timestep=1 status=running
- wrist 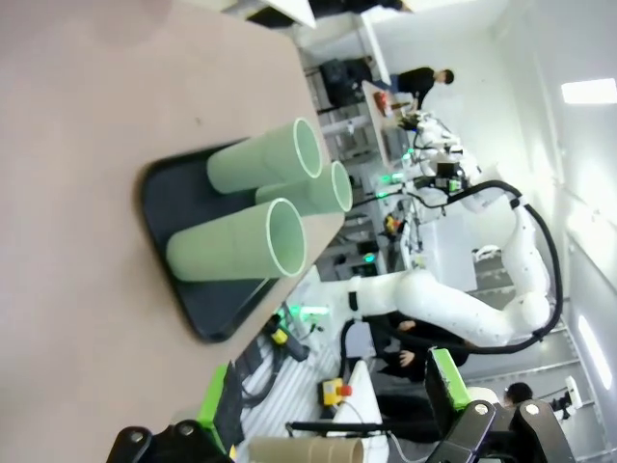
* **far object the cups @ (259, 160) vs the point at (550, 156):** The point at (550, 156).
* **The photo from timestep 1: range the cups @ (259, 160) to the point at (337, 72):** 3.0m.
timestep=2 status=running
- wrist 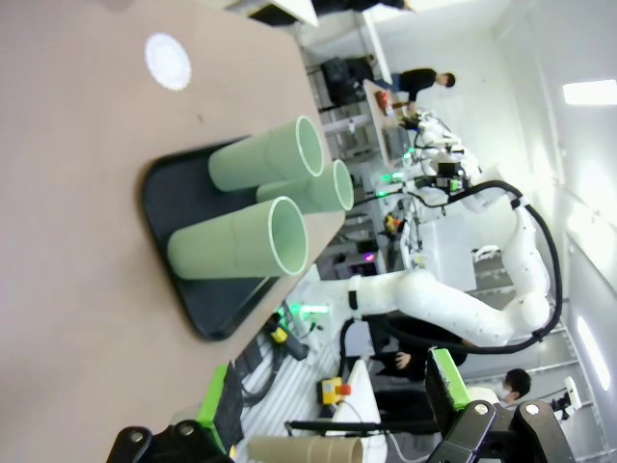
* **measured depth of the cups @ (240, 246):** 0.4m.
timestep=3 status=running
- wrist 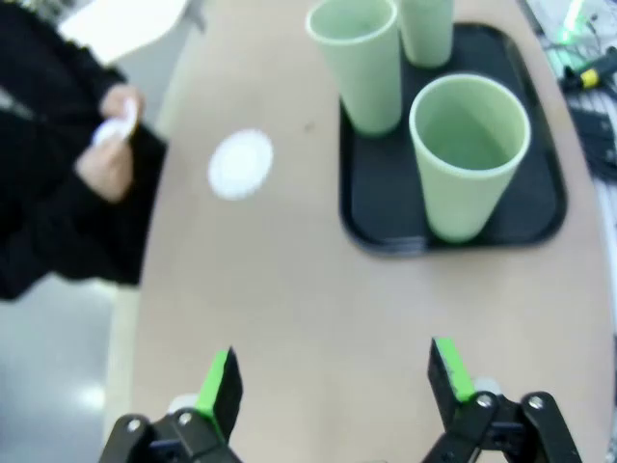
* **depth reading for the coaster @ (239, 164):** 0.5m.
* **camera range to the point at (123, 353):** 1.5m.
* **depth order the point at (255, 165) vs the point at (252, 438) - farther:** The point at (255, 165).
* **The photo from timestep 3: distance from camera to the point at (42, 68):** 0.5m.
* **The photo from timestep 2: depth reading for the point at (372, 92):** 2.1m.
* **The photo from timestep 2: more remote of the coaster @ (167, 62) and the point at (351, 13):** The point at (351, 13).
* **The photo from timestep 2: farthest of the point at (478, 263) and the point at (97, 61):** The point at (478, 263).
